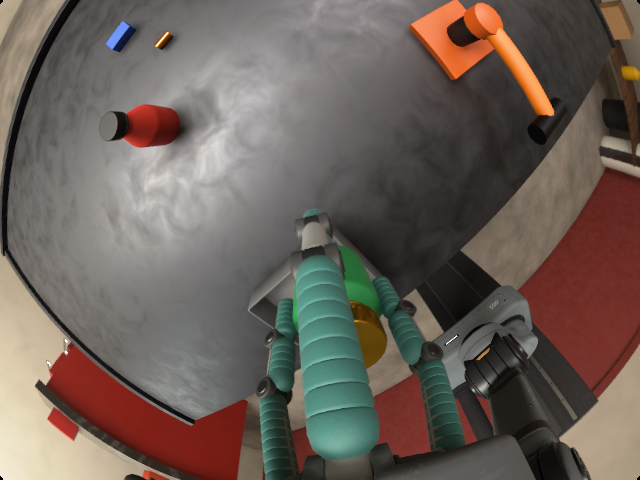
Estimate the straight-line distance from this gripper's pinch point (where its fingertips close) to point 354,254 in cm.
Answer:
4.3

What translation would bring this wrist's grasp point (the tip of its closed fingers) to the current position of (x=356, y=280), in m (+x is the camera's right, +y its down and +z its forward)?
(0.018, -0.002, -0.014)

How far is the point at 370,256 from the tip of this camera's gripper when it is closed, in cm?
23.2

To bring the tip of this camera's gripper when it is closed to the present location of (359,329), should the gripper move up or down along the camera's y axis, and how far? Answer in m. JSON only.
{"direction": "down", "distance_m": 0.022}

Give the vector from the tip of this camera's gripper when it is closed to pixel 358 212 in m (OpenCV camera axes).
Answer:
(0.052, -0.072, 0.188)

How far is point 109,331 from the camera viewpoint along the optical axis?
447 millimetres

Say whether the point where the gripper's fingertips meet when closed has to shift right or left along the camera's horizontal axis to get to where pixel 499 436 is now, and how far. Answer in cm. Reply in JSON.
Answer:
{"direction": "right", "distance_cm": 3.5}

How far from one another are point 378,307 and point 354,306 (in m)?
0.031

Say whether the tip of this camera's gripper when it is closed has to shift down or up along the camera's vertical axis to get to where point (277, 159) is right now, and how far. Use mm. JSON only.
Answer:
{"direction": "up", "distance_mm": 144}

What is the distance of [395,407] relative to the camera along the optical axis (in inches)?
68.38

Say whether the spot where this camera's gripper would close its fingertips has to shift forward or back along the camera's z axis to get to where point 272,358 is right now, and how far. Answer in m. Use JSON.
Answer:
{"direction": "back", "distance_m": 0.037}

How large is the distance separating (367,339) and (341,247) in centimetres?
9.0

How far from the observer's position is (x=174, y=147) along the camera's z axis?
0.301 metres

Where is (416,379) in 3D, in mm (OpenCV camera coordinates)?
(886, 1280, 1817)

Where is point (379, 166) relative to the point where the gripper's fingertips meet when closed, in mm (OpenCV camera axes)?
(81, -138, 161)

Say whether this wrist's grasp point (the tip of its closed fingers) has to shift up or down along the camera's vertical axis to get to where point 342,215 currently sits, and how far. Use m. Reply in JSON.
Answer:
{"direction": "up", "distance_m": 0.067}

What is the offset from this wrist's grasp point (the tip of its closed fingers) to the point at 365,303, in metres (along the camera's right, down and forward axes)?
(0.023, 0.012, -0.022)

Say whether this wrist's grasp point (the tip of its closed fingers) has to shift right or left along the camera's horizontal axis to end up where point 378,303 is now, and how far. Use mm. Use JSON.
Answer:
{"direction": "right", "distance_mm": 35}

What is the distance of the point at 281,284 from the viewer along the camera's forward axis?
0.399 metres

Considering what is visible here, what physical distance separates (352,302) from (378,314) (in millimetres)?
32
